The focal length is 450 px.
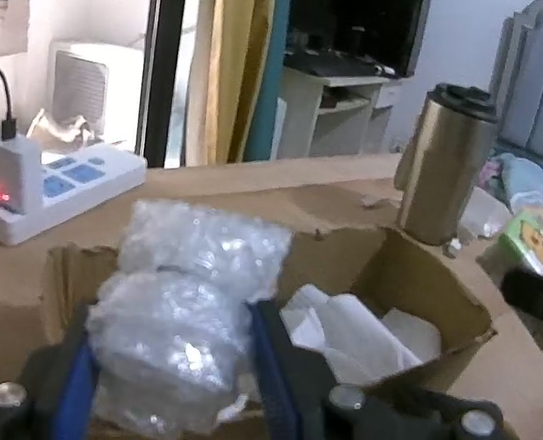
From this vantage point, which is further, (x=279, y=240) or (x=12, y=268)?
(x=12, y=268)

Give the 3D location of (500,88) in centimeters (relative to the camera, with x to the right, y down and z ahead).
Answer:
(114.7, -60.6, 191.4)

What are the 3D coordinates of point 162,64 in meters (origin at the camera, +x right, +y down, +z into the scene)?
(-0.311, -0.462, 1.239)

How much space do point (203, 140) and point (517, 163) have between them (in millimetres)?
1366

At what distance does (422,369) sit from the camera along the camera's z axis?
22.5 centimetres

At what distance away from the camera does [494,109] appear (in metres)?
0.421

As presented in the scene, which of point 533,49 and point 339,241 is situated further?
point 533,49

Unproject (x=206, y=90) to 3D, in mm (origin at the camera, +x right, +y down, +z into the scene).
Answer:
(-156, -322, 1072)

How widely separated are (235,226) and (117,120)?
2.288m

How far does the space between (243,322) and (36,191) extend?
0.288m

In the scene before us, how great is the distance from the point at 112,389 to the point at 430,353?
0.845ft

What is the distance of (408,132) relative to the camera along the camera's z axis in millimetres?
2195

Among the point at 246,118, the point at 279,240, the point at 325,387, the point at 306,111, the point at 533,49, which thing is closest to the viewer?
the point at 325,387

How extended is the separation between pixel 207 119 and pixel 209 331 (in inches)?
39.89

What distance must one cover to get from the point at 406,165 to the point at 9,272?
0.427 metres

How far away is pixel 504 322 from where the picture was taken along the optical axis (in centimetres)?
38.8

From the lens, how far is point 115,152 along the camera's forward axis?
47.1cm

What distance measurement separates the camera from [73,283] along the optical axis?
0.808 ft

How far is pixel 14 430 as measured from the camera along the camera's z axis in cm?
6.5

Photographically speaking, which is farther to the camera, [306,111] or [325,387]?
[306,111]

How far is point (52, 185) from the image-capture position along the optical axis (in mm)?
377

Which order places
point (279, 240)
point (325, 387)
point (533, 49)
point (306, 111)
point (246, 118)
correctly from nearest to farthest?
point (325, 387), point (279, 240), point (246, 118), point (306, 111), point (533, 49)

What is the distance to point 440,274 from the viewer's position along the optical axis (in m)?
0.315
